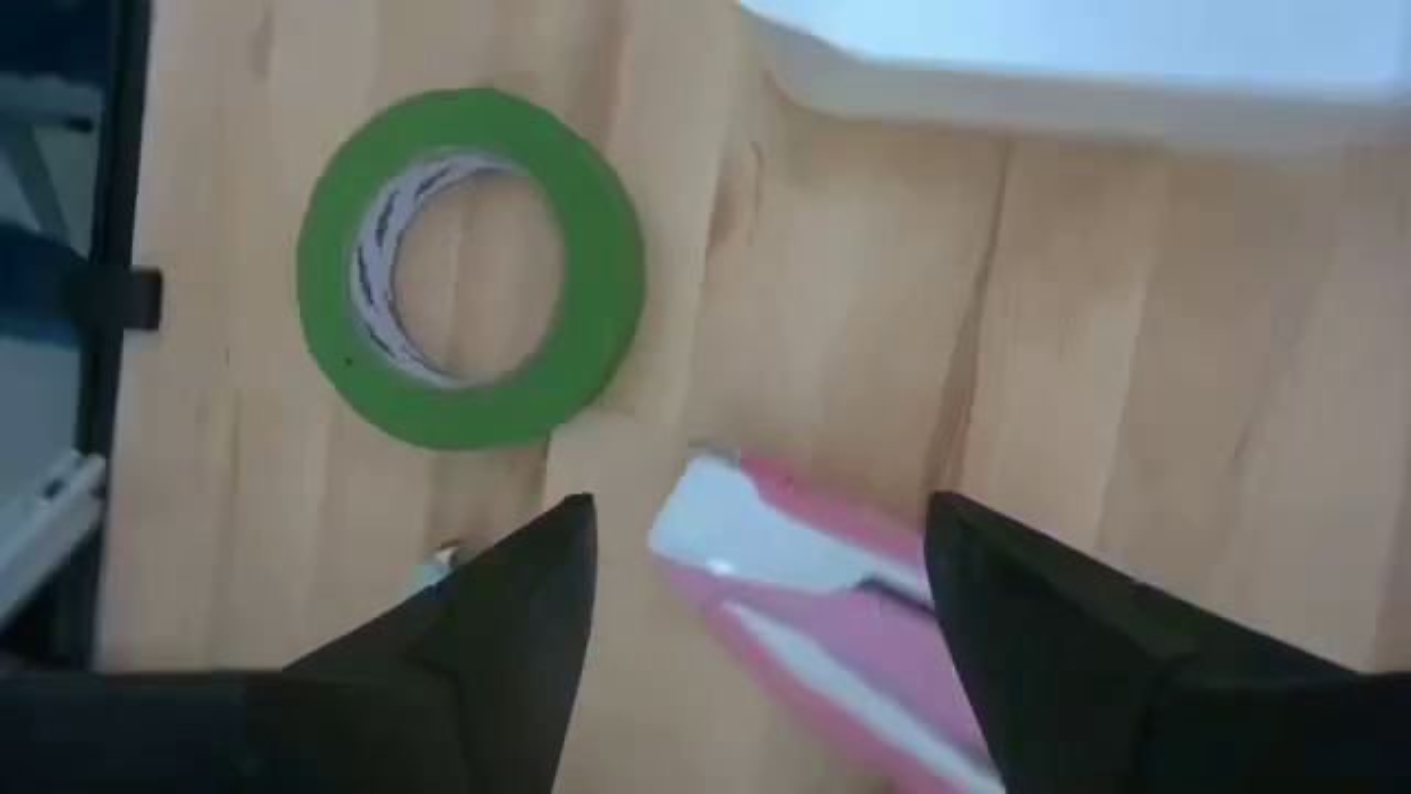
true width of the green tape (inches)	4.7
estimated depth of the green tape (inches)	9.2
